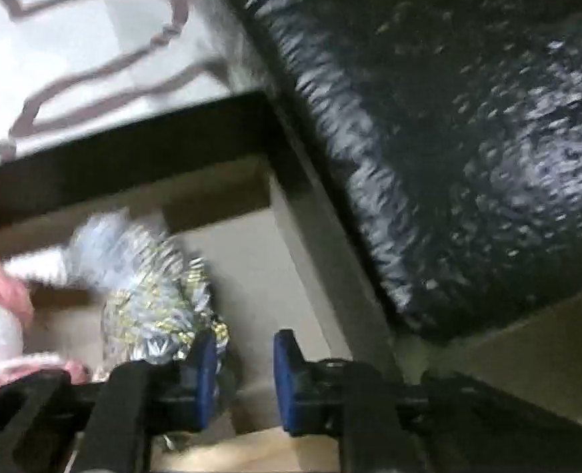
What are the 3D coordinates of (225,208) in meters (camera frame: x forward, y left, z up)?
(0.239, 0.032, 0.014)

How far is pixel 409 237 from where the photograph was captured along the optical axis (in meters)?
0.168

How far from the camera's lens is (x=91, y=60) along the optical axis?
0.905 ft

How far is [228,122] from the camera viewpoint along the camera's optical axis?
0.663ft

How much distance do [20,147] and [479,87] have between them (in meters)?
0.237

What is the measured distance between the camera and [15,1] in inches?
11.41

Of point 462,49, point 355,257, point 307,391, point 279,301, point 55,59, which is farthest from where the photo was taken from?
point 55,59

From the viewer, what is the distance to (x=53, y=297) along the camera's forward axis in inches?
8.28

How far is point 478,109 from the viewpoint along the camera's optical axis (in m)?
0.182

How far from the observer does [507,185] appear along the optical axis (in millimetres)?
174

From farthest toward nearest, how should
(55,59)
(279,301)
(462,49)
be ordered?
(55,59)
(279,301)
(462,49)

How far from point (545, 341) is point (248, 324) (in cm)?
29.0

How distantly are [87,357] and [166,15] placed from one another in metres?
0.222

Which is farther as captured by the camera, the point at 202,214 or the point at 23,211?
the point at 202,214

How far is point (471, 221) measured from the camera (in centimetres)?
16.9

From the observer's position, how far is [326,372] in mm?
97

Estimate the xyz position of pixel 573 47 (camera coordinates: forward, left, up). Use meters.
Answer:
(0.197, -0.137, 0.088)

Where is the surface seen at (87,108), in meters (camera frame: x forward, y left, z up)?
(0.260, 0.116, 0.073)

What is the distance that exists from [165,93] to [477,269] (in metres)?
0.195

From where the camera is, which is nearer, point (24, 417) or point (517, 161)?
point (24, 417)

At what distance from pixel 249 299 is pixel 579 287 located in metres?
0.143

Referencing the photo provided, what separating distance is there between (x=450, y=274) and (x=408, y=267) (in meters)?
0.015
